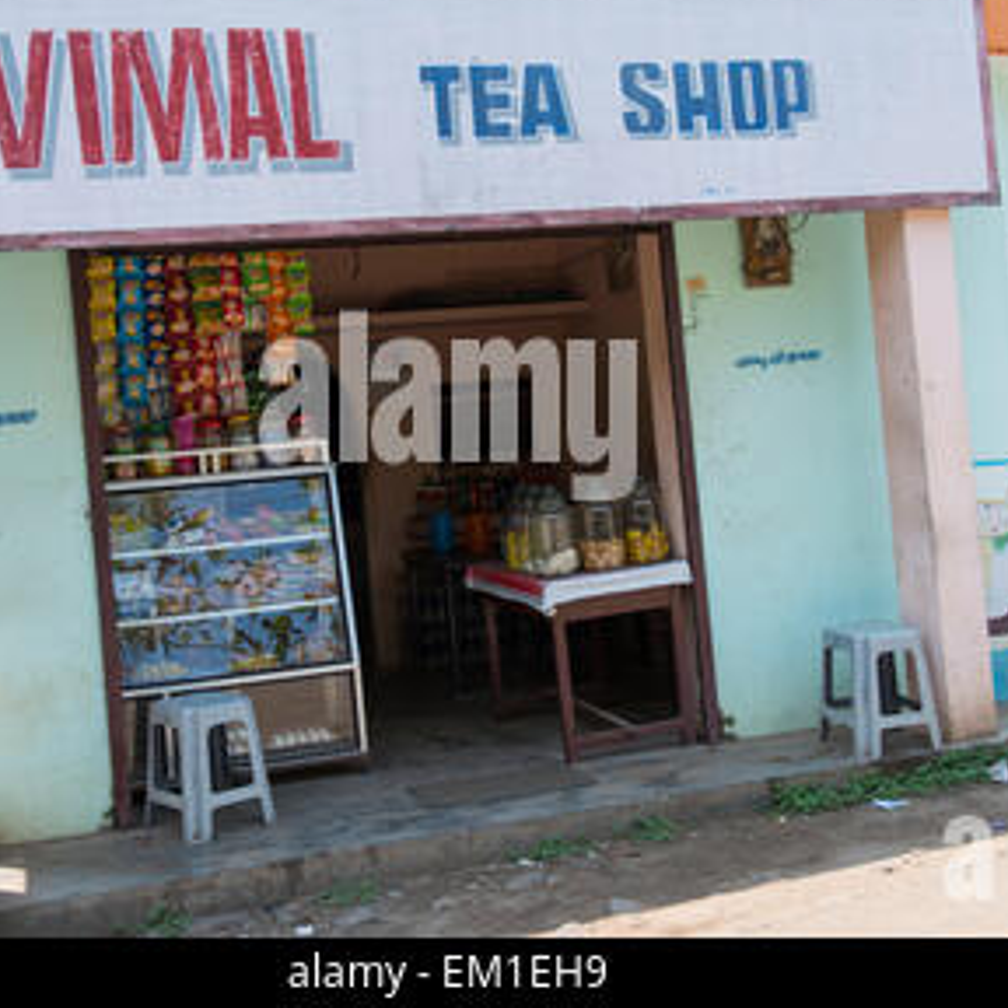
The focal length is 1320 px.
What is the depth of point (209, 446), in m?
7.152
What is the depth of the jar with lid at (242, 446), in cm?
720.5
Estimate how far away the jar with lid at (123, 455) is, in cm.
698.0
